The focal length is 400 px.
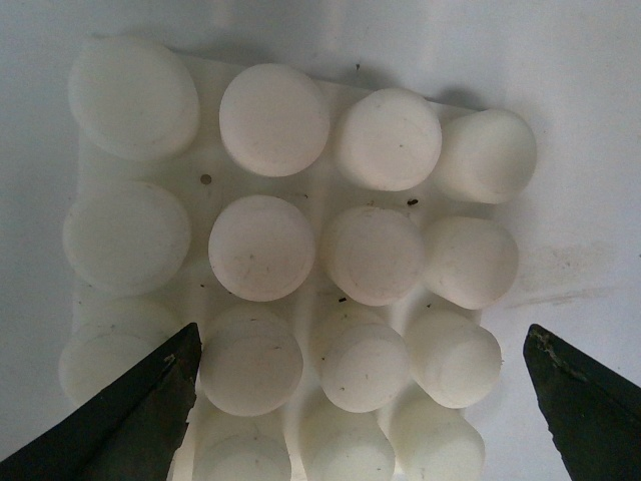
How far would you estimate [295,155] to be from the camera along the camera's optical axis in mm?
97

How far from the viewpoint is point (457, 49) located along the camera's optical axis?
0.133 meters

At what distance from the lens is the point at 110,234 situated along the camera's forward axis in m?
0.090

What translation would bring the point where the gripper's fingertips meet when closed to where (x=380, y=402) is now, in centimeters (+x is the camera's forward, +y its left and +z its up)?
(1.3, -0.9, -2.2)

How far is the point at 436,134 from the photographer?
0.353 ft

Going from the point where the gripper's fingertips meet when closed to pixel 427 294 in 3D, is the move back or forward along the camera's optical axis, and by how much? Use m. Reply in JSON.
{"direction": "forward", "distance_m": 0.036}

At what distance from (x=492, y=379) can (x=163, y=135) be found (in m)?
0.117

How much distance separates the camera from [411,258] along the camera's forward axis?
0.110 meters

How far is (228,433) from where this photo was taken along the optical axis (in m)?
0.109

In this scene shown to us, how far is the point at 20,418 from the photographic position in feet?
0.385

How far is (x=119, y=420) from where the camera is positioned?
67 mm

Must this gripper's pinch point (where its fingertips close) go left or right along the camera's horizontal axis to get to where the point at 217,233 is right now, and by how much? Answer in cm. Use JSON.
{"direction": "left", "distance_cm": 3.3}

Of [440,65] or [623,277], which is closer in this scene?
[440,65]

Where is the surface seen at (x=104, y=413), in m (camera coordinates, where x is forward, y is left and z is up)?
(0.068, 0.037, -0.029)

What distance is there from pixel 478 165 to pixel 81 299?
0.123 m

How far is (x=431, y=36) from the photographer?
0.428 feet

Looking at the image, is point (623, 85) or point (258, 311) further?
point (623, 85)

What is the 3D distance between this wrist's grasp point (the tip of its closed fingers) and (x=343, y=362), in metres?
0.014

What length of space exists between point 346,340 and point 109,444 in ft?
0.206

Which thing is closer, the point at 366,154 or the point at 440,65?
the point at 366,154

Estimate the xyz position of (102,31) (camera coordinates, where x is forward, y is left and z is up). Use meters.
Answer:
(0.108, 0.060, 0.058)

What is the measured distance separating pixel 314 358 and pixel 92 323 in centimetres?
6.1

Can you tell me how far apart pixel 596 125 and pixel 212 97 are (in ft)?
0.465

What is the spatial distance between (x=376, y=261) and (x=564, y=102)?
102mm

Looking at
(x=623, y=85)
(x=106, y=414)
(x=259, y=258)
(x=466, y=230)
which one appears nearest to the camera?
(x=106, y=414)

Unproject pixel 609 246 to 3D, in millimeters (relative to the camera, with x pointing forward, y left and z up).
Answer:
(161, -117, 0)

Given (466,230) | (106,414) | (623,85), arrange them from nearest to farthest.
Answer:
(106,414) → (466,230) → (623,85)
